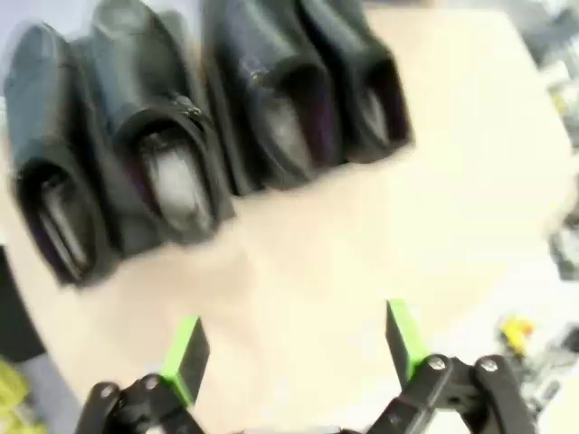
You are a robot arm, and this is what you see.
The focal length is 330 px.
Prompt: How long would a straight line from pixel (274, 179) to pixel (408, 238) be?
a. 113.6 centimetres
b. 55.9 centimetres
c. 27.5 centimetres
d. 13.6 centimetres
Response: c

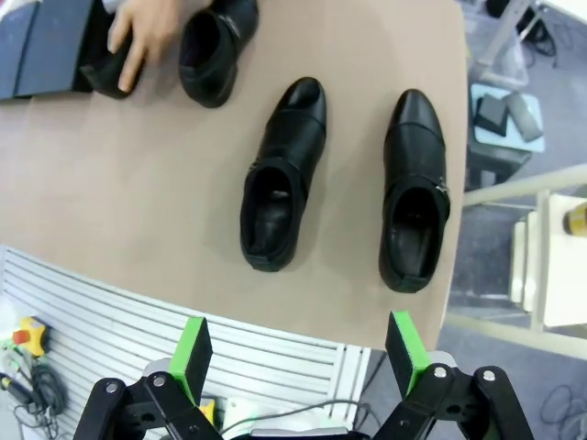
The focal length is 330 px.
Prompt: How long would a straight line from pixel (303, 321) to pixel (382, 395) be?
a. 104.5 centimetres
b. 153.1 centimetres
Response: a

